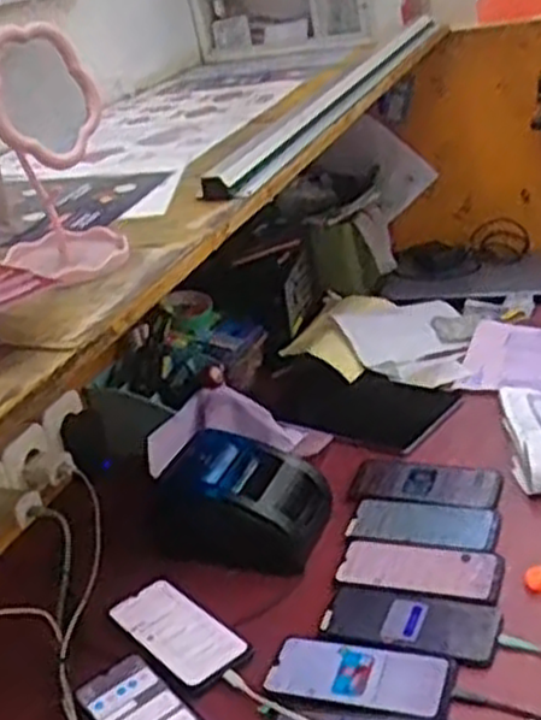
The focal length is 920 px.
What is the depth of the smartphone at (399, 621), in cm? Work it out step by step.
Edge pixels: (327, 608), (497, 639)
Actual span parallel to the image plane ≈ 16.6 cm
Span in the image = √((497 − 327)² + (639 − 608)²) = 173 px
Distance = focal length × actual span ÷ span in the image = 920 × 16.6 ÷ 173 = 88.3 cm
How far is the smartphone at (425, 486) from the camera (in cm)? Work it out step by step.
Edge pixels: (353, 479), (501, 487)
Actual span parallel to the image plane ≈ 17.7 cm
Span in the image = √((501 − 353)² + (487 − 479)²) = 148 px
Distance = focal length × actual span ÷ span in the image = 920 × 17.7 ÷ 148 = 110.0 cm
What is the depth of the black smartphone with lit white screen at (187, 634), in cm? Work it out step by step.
Edge pixels: (136, 593), (223, 672)
Actual span parallel to the image plane ≈ 11.9 cm
Span in the image = √((223 − 136)² + (672 − 593)²) = 118 px
Distance = focal length × actual span ÷ span in the image = 920 × 11.9 ÷ 118 = 92.8 cm
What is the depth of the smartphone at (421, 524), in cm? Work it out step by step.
Edge pixels: (350, 519), (498, 534)
Actual span parallel to the image plane ≈ 16.6 cm
Span in the image = √((498 − 350)² + (534 − 519)²) = 149 px
Distance = focal length × actual span ÷ span in the image = 920 × 16.6 ÷ 149 = 102.5 cm
